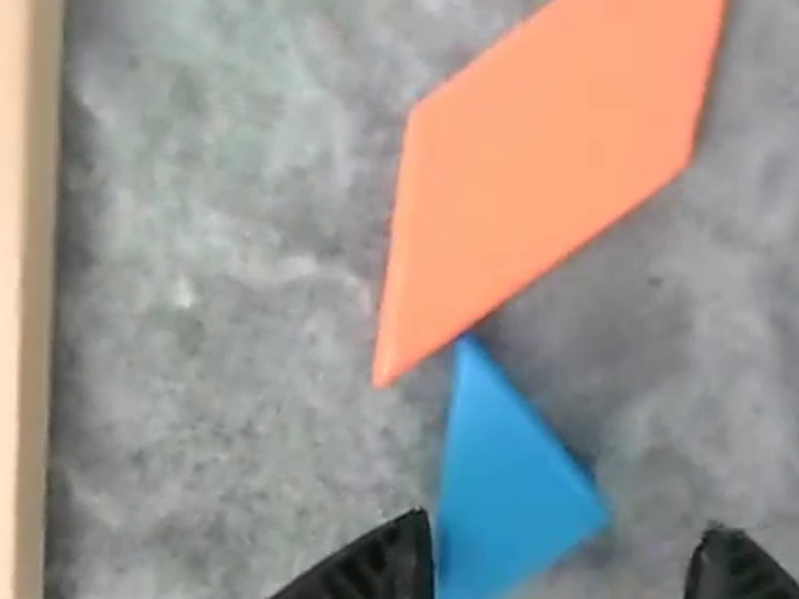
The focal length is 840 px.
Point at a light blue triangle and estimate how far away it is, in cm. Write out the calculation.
Pixel: (511, 493)
Endpoints: (441, 489), (598, 493)
Size in the image = sqrt((598 - 441)^2 + (493 - 489)^2) = 157 px
True size ≈ 2.2 cm
Distance = focal length * true size / size in the image = 840 * 2.2 / 157 = 11.8 cm
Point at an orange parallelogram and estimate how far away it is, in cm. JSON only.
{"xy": [549, 137], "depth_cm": 10.3}
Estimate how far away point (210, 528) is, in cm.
12.5
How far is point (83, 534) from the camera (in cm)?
12.4
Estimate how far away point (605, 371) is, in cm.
12.2
